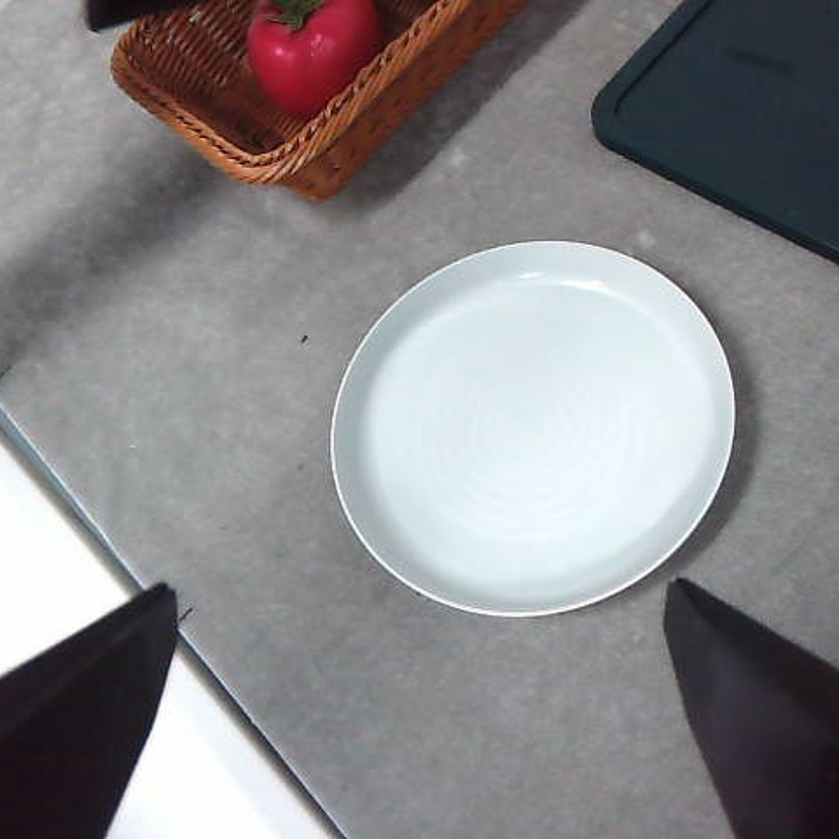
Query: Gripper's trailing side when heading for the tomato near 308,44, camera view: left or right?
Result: Right.
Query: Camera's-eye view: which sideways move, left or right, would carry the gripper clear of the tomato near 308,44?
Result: Right.
